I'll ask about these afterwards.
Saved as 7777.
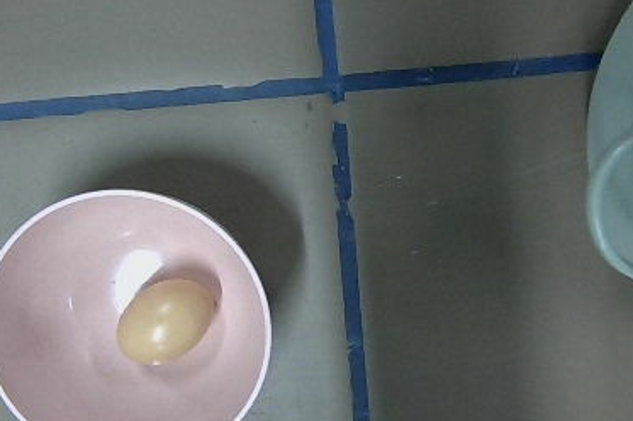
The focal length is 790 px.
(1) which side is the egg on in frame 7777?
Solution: Left.
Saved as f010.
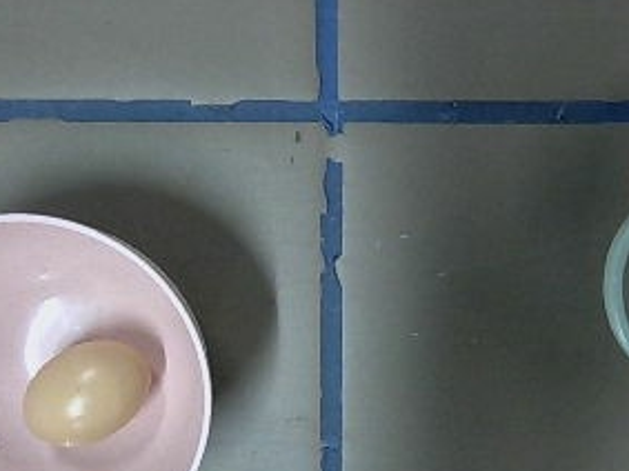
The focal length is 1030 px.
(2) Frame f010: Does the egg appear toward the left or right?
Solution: Left.
